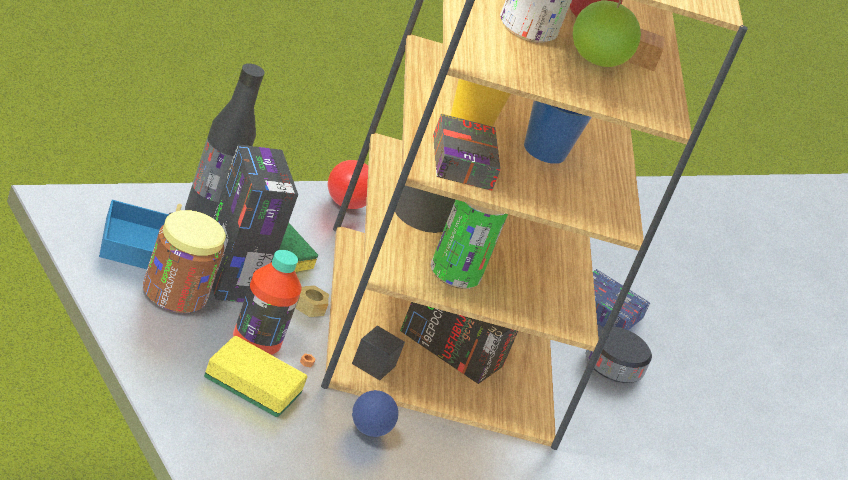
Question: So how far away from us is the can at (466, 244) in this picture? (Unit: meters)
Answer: 2.96 metres

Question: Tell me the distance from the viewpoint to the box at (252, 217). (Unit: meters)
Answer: 3.04 metres

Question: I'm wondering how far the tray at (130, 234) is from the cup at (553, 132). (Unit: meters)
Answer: 0.59 metres

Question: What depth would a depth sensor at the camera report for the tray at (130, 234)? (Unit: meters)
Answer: 3.16 metres

